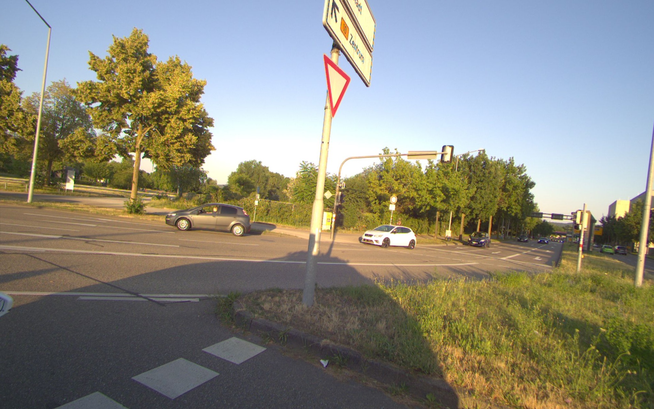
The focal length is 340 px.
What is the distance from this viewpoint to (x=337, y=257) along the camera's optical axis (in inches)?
514

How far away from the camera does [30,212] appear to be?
51.1 feet

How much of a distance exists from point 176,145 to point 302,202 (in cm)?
1563

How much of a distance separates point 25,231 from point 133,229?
4235mm

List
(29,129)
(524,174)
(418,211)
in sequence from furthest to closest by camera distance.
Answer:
1. (524,174)
2. (418,211)
3. (29,129)

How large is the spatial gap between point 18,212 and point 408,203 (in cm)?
3280

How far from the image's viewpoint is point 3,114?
1918cm

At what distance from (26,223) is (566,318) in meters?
15.6

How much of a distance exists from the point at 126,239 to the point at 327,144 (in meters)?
8.90

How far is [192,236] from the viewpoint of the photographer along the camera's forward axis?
14.1m

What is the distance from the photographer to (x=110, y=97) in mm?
17557

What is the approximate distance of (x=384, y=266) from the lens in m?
11.9

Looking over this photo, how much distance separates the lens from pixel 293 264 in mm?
9737

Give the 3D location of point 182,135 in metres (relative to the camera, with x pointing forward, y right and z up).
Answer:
(19.03, -8.25, 4.28)

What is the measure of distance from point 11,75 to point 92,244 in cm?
2031

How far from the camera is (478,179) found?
39625 mm

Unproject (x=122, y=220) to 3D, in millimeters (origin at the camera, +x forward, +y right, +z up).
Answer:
(17832, -10943, -350)

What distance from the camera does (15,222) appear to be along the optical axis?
37.5 ft

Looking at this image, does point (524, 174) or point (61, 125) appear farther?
point (524, 174)

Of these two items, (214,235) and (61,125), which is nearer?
(214,235)

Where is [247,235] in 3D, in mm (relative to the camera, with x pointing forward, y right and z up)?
(16612, -3984, -1040)

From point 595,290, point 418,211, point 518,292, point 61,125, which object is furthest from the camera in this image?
point 418,211

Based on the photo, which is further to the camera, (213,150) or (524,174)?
(524,174)
